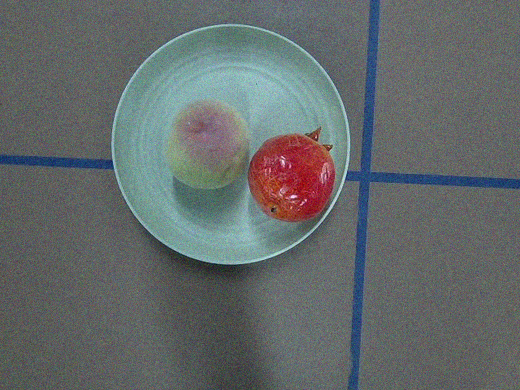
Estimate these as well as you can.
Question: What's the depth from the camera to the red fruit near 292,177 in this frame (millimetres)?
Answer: 302 mm.

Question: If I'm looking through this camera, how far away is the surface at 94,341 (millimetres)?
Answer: 399 mm.

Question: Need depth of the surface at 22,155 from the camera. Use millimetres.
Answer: 397 mm.

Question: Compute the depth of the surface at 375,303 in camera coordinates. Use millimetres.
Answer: 390 mm.

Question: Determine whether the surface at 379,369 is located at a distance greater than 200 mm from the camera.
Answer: Yes.

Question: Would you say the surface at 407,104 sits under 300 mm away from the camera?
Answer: No.

